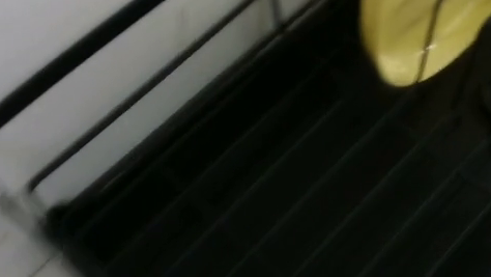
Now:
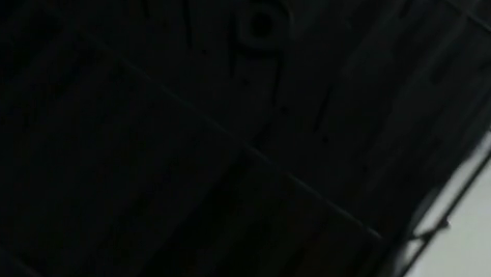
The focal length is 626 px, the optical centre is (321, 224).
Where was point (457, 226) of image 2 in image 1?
out of view
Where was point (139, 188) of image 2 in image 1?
[395, 252]
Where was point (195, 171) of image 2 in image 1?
[445, 242]
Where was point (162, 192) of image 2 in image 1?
[415, 257]
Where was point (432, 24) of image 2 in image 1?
out of view
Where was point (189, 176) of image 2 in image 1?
[439, 246]
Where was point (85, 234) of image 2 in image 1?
out of view
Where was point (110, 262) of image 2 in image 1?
out of view
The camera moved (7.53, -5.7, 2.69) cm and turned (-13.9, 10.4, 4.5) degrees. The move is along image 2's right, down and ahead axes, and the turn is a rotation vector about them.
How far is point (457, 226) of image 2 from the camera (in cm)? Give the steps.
Match in image 1: out of view, so can't triangulate
Depth ≈ 38.6 cm
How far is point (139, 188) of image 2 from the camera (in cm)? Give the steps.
Match in image 1: (395, 252)
Lens distortion: small
Corrected for the turn = (395, 252) rotated by (13.9, -10.4, -4.5) degrees = (277, 97)
Disparity in x = 277 − 139 = 138 px
Pixels from centre = 277 − 321 = -44 px
Depth = (focal length × move right − pixels from centre × move ahead) ÷ disparity = (626 × 7.53 − (-44) × 2.69) ÷ 138 = (4713.78 − (-118.36)) ÷ 138 = 4832.14 ÷ 138 = 35.0 cm
